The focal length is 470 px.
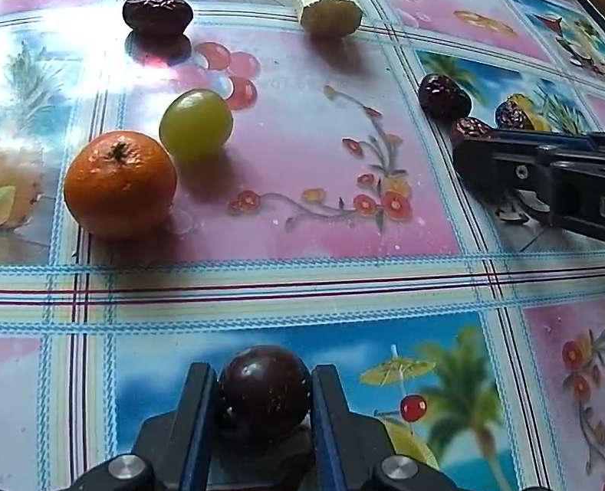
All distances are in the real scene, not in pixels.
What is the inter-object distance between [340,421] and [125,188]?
0.08 metres

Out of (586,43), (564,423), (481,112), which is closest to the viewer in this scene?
(564,423)

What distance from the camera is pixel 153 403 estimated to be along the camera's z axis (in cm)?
11.8

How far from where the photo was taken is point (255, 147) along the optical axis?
173mm

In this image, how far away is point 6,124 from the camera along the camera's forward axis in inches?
5.99

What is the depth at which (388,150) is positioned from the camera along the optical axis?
18.9 cm

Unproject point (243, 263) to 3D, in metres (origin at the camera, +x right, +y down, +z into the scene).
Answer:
(-0.018, 0.006, 0.147)

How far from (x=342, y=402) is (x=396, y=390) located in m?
0.04

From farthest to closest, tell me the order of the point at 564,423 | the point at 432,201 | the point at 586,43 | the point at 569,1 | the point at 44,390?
the point at 569,1 → the point at 586,43 → the point at 432,201 → the point at 564,423 → the point at 44,390

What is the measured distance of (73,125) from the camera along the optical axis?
0.520 ft

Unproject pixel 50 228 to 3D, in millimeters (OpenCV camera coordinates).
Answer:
(-80, -6, 136)

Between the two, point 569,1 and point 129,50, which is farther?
point 569,1

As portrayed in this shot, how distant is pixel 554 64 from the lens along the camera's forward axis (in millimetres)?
283

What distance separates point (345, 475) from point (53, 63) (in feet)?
0.63

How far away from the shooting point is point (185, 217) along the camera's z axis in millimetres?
150

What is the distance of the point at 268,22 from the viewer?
21.7 centimetres

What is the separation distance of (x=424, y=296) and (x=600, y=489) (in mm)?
105

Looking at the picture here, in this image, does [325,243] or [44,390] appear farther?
[325,243]

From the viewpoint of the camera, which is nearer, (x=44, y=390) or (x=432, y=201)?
(x=44, y=390)

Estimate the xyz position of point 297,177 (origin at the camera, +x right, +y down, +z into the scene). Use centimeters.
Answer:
(-0.2, -2.5, 17.0)

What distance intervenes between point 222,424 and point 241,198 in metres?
0.08

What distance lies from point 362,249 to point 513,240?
7.1 centimetres

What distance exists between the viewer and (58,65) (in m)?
0.17
